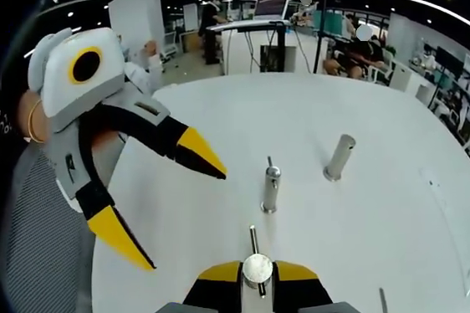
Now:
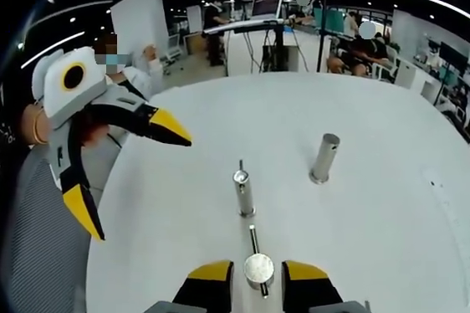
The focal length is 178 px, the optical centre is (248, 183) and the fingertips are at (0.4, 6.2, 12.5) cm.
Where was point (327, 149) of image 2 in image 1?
[344, 149]
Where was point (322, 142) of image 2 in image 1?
[339, 142]
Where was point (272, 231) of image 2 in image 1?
[290, 229]
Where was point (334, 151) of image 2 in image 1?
[350, 151]
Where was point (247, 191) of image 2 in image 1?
[278, 186]
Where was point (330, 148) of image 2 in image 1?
[347, 148]
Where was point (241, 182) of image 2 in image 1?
[274, 177]
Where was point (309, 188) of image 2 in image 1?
[324, 186]
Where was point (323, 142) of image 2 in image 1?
[340, 142]
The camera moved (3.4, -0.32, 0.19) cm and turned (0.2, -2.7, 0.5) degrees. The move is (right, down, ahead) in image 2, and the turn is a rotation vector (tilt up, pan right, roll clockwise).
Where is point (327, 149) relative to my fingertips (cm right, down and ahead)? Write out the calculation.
Same point in image 1: (344, 149)
Lens distortion: too large to triangulate
Depth by eye ~ 17.3 cm
Right of the camera ~ 8.4 cm
Down from the camera ~ -3.6 cm
Offset = (right, down, depth) - fingertips = (8.4, -3.6, 17.3) - (0.4, 6.2, 12.5) = (8.0, -9.8, 4.8) cm
Between the fingers? no
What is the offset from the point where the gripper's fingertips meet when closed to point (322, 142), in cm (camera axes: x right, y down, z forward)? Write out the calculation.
Same point in image 1: (339, 142)
Lens distortion: too large to triangulate
Depth by eye ~ 17.7 cm
Right of the camera ~ 8.0 cm
Down from the camera ~ -4.4 cm
Offset = (right, down, depth) - fingertips = (8.0, -4.4, 17.7) - (0.4, 6.2, 12.5) = (7.6, -10.6, 5.2) cm
Between the fingers? no
